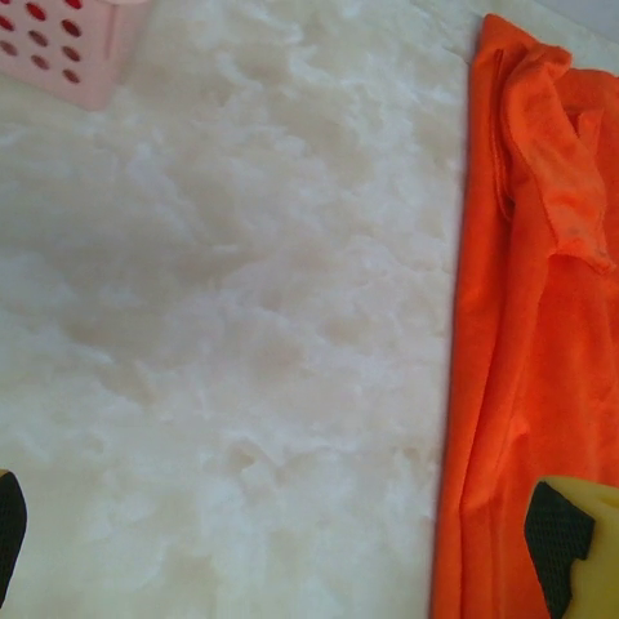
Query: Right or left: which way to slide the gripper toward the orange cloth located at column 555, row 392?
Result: right
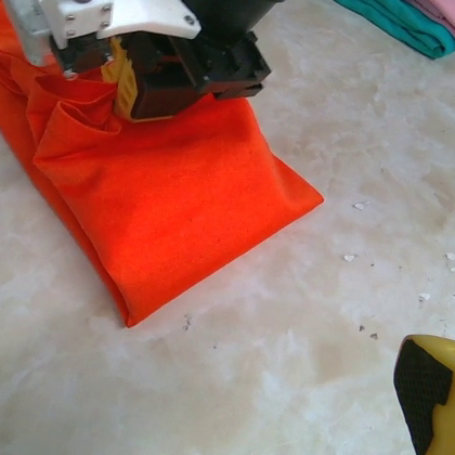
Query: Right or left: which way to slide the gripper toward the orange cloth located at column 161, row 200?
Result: left
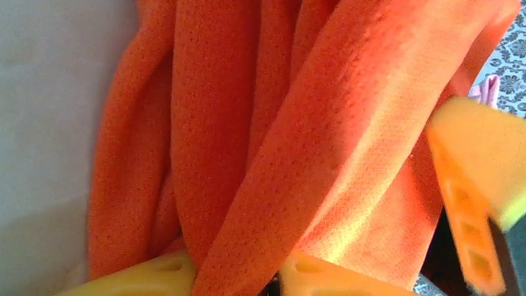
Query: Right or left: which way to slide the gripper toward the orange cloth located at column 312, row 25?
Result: right
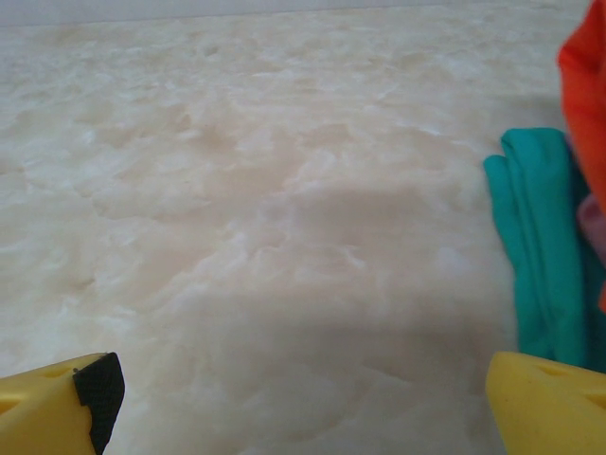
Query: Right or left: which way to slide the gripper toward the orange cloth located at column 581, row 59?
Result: right
